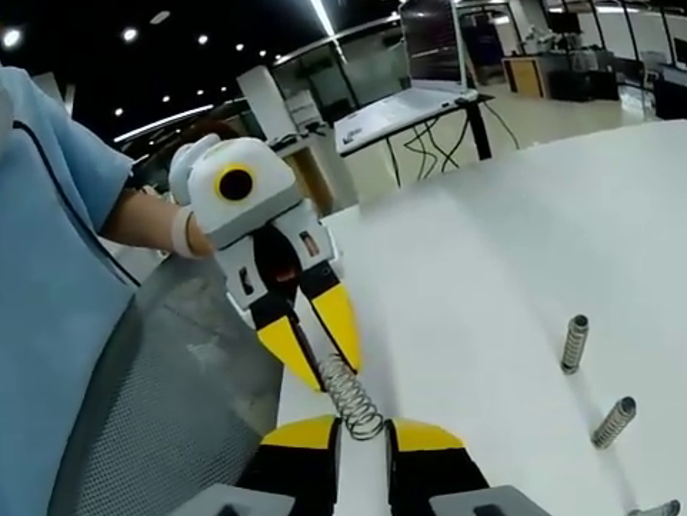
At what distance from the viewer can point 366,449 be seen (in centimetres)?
20.5

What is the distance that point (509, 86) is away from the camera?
13.470 feet

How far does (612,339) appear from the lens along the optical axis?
0.173m

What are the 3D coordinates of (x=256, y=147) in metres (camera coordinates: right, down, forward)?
(-0.056, -0.072, 0.182)

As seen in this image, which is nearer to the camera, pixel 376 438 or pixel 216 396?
pixel 376 438

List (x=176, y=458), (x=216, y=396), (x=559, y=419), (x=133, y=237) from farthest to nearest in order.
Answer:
(x=133, y=237) → (x=216, y=396) → (x=176, y=458) → (x=559, y=419)

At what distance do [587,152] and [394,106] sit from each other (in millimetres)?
410

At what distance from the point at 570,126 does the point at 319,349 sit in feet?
11.519

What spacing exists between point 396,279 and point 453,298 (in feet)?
0.274

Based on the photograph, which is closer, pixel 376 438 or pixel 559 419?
pixel 559 419

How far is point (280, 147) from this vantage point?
2.095 metres

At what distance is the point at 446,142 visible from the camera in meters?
2.960

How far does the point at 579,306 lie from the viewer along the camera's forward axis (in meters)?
0.216

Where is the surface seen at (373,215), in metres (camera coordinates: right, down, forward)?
(0.053, -0.077, 0.534)

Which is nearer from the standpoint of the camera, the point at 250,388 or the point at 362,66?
the point at 250,388

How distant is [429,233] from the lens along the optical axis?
0.413 m

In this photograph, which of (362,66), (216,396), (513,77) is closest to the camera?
(216,396)

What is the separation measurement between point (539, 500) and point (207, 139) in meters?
0.351

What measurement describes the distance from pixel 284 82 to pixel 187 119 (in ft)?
6.644

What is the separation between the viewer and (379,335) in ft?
0.991

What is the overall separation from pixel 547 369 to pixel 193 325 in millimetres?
354

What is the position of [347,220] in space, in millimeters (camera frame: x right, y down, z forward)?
(8, -69, 560)

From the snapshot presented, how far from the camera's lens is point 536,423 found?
6.32 inches
